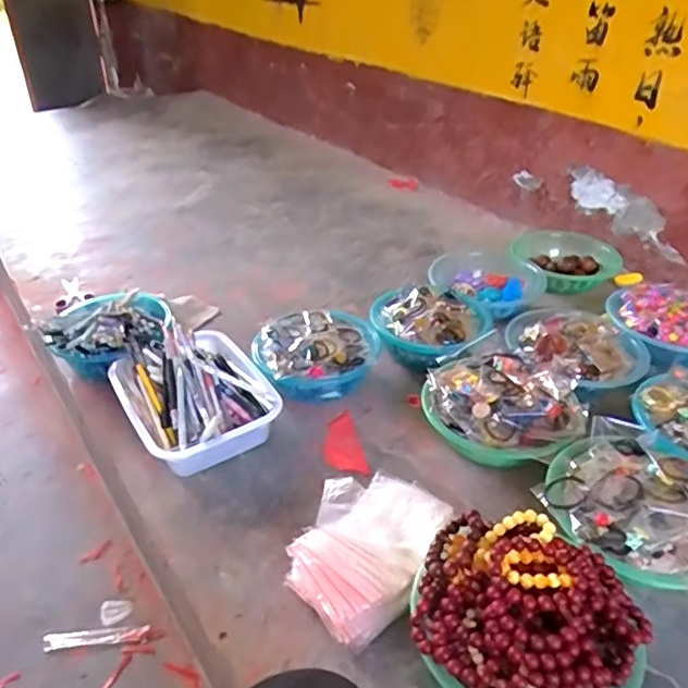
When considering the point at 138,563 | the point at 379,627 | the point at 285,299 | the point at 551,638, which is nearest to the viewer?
the point at 551,638

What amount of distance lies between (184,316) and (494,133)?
3.053 ft

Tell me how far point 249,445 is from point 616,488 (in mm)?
536

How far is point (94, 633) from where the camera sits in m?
0.937

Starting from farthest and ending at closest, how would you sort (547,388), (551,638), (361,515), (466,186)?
(466,186)
(547,388)
(361,515)
(551,638)

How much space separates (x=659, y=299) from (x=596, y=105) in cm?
51.0

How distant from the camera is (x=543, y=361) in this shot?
100.8 centimetres

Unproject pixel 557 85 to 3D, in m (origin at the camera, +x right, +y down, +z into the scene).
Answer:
(0.508, -0.614, 1.451)

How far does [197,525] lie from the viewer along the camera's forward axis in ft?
2.818

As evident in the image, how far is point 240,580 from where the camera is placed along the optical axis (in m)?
0.784

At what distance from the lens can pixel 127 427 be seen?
3.301ft

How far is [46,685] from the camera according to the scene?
0.872 metres

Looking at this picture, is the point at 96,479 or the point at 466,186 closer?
the point at 96,479

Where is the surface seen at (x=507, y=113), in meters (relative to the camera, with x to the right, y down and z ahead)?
(0.421, -0.592, 1.571)

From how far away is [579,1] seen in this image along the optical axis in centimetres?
132.2

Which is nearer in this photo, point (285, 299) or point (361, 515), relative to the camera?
point (361, 515)

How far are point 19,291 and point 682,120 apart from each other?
155.4 centimetres

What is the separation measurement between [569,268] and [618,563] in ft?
2.680

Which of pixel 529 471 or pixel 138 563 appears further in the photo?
pixel 138 563

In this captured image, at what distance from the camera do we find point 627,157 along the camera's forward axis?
1.381m

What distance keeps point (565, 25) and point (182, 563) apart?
1360 mm

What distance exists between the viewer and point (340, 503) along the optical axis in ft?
2.786

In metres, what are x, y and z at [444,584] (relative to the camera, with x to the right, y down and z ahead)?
(0.110, 0.263, 0.670)
